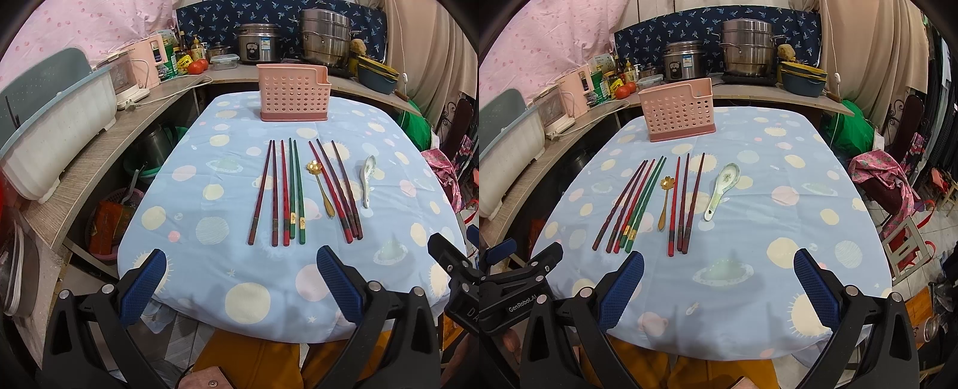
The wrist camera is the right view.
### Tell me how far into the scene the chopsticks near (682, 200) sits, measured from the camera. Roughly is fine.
Approximately 31 cm

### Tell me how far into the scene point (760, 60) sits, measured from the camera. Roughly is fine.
Approximately 69 cm

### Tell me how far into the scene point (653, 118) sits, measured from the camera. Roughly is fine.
Approximately 43 cm

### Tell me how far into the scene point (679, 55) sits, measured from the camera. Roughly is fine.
Approximately 75 cm

